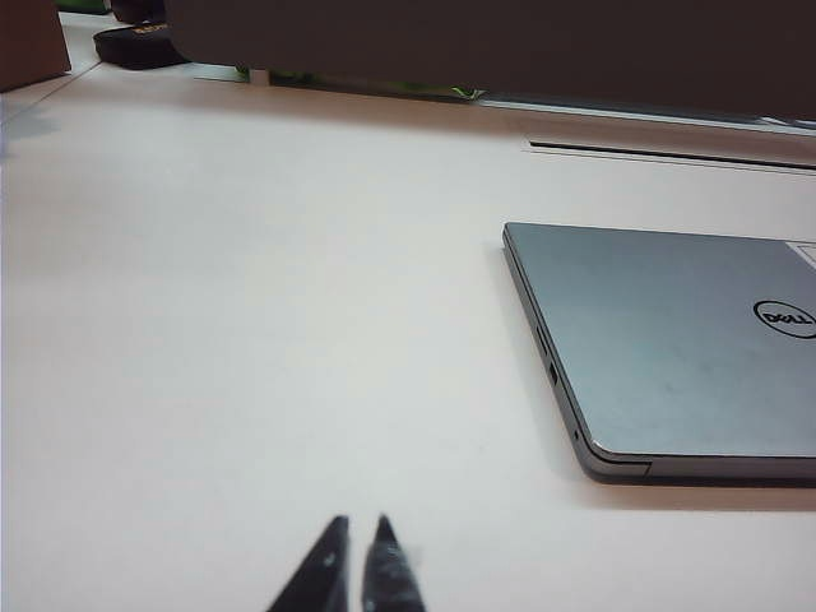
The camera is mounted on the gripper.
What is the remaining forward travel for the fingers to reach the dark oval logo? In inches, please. 10.1
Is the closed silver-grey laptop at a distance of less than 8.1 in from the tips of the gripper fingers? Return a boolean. False
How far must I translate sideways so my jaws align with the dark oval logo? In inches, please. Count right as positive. 9.4
